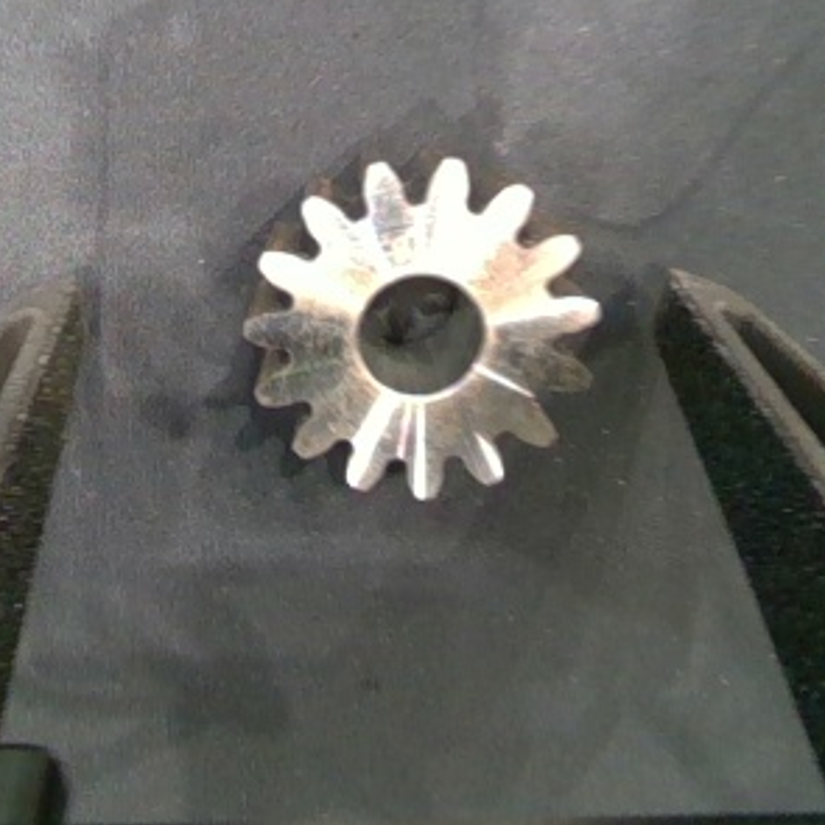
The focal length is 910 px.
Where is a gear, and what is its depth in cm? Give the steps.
Location: (423, 325)
Edges: (394, 461), (452, 161)
Apparent size = sqrt((452 - 394)^2 + (461 - 161)^2) = 306 px
Actual size: about 3.7 cm
Distance = focal length * actual size / apparent size = 910 * 3.7 / 306 = 11.0 cm
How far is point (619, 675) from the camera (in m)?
0.149
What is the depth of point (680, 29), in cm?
11.8
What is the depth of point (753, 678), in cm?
14.8
